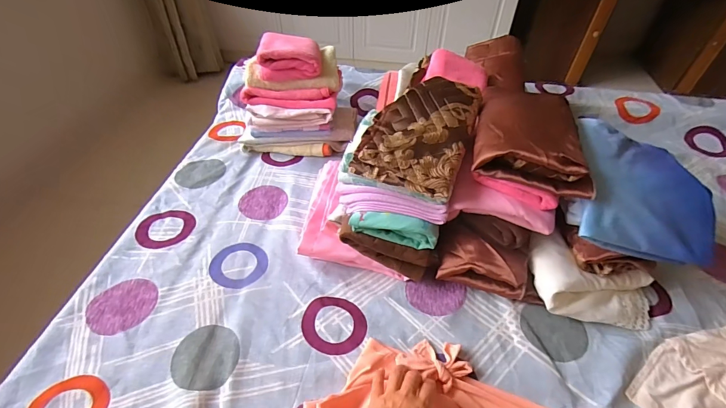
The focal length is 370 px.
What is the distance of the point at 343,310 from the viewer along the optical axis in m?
0.551

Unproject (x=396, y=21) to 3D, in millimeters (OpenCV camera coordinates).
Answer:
(149, -821, 1643)

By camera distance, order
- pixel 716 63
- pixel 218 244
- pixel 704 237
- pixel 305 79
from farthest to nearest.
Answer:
pixel 716 63 → pixel 305 79 → pixel 218 244 → pixel 704 237

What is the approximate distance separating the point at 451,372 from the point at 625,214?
30.3cm

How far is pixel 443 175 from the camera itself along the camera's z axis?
19.46 inches

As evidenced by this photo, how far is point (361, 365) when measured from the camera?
0.491 m

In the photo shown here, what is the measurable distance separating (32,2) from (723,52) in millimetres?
2409

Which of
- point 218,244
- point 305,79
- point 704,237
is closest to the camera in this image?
point 704,237

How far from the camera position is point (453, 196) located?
543 millimetres

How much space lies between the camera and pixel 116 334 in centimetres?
52.5

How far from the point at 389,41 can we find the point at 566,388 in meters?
1.577

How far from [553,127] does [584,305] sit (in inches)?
10.13

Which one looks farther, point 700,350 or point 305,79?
point 305,79

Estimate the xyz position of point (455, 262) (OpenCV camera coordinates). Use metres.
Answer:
(0.139, 0.088, 0.549)

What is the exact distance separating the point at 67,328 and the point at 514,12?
172.5 cm

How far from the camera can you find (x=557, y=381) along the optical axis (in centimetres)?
48.1

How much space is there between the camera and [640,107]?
2.762ft

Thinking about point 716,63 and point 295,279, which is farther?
point 716,63

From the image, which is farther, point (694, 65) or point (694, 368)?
point (694, 65)

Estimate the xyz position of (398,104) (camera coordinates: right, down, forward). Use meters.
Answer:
(0.054, -0.151, 0.552)

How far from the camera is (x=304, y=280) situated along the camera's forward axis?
0.586m

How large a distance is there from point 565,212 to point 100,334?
0.695 m

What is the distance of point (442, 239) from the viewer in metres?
0.581
